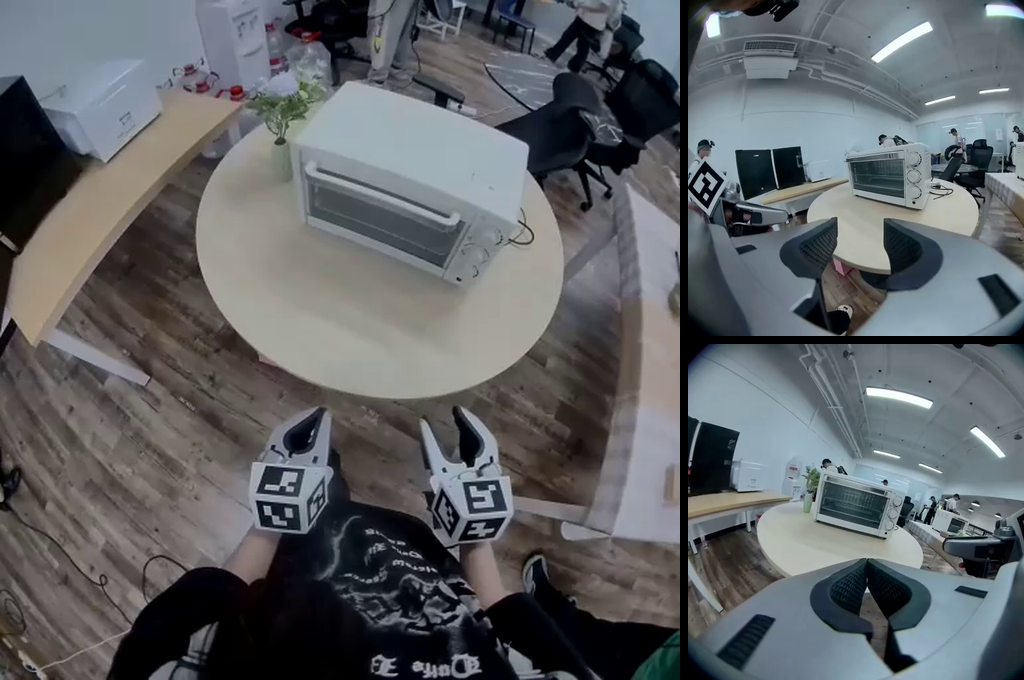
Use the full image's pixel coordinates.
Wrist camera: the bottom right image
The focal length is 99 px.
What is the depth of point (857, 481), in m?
0.47
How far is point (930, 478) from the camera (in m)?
5.60
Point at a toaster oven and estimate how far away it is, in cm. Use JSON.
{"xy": [855, 504], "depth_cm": 50.3}
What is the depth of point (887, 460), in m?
5.59
